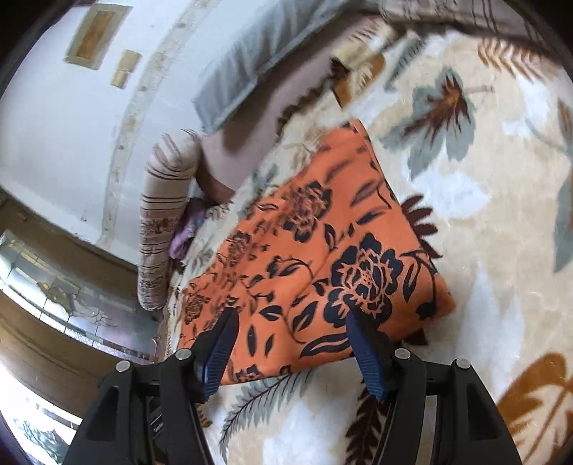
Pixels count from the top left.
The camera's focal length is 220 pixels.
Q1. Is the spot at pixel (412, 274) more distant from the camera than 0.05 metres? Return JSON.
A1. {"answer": true}

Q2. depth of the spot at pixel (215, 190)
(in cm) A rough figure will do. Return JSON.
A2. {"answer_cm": 62}

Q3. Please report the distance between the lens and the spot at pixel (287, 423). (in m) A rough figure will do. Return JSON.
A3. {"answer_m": 0.16}

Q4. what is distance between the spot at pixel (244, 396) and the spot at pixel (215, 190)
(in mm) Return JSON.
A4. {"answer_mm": 567}

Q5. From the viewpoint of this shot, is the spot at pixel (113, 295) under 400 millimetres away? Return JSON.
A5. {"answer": false}

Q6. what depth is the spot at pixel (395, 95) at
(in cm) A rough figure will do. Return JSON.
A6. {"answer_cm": 21}

